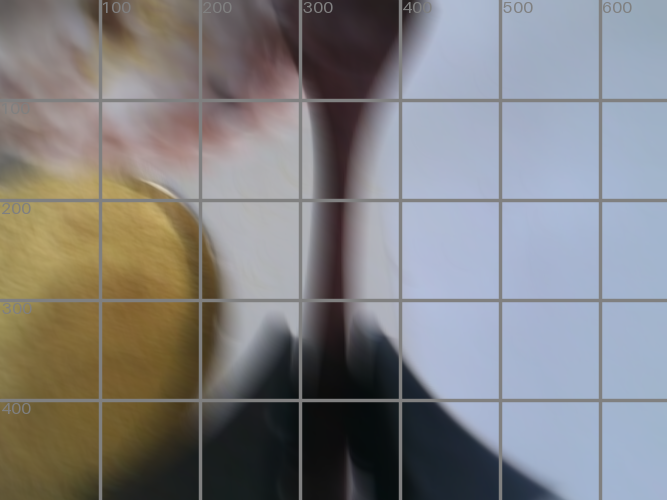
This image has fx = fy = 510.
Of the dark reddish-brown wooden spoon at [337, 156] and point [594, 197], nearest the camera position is the dark reddish-brown wooden spoon at [337, 156].
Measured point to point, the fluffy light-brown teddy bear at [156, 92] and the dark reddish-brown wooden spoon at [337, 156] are 7cm apart.
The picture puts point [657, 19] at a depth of 37cm.
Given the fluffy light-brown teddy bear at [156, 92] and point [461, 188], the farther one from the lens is point [461, 188].
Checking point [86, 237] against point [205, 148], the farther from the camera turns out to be point [86, 237].
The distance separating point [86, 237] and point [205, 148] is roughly 9cm.
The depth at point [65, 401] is 21cm.
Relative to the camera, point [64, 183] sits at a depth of 20cm.
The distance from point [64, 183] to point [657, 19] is 40cm.
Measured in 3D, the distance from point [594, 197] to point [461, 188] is 11cm.
